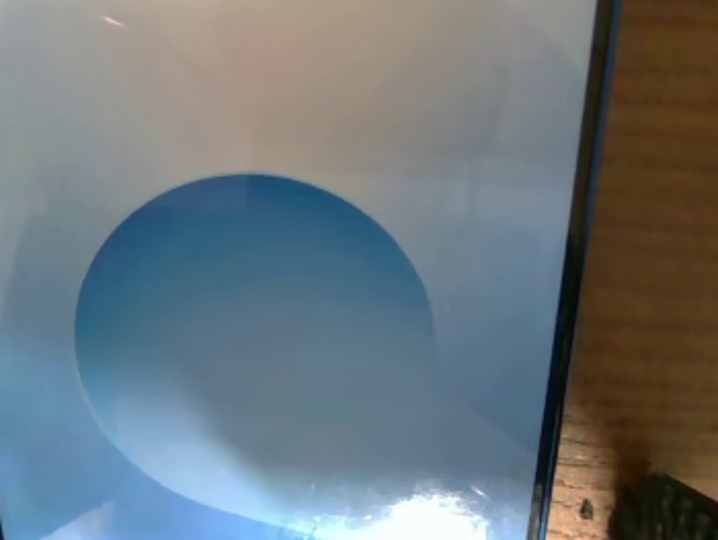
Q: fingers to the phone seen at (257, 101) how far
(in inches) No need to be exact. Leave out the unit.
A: 2
